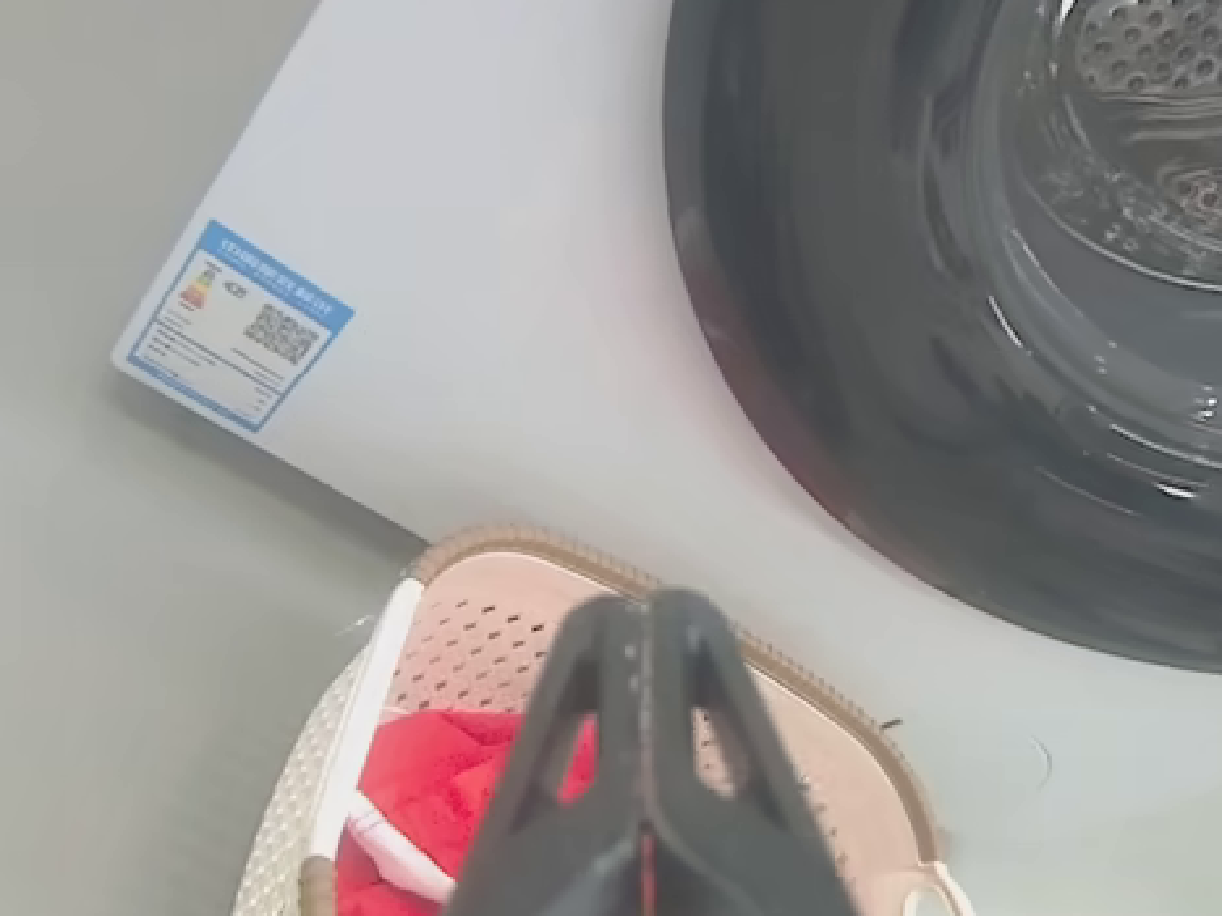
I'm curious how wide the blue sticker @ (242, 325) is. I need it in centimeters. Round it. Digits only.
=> 7
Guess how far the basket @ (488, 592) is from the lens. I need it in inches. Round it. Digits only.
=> 22
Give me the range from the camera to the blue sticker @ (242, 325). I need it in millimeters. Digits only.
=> 572
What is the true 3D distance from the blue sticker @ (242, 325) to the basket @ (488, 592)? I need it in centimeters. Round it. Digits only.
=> 16
